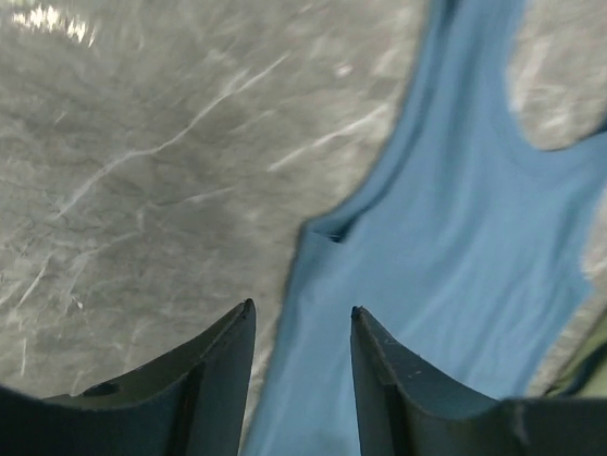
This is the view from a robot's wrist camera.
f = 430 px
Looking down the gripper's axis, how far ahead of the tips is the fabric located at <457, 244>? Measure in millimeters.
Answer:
143 millimeters more.
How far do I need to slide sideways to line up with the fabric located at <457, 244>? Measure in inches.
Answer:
4.4 inches right, more or less.
